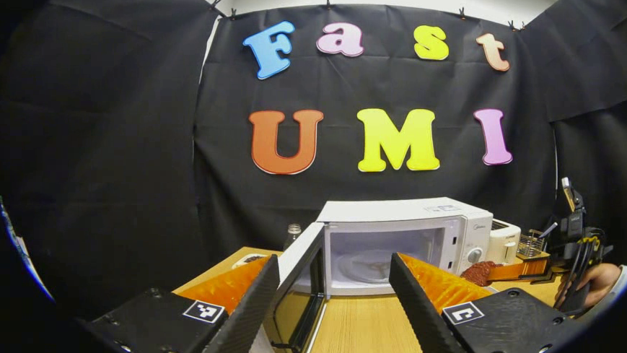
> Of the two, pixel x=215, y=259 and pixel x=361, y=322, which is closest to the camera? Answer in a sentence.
Pixel x=361, y=322 is the nearer one.
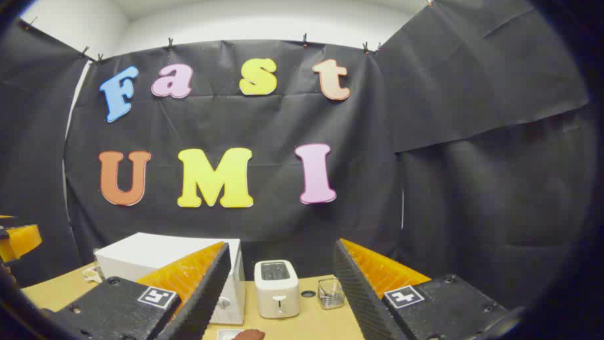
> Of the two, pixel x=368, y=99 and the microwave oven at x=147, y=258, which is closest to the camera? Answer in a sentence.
The microwave oven at x=147, y=258 is the nearer one.
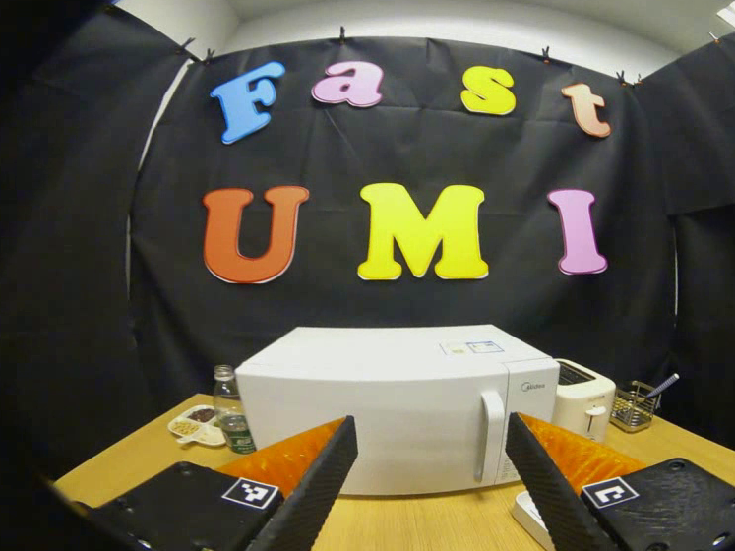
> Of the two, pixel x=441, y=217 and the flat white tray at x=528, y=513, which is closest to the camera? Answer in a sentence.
The flat white tray at x=528, y=513 is the nearer one.
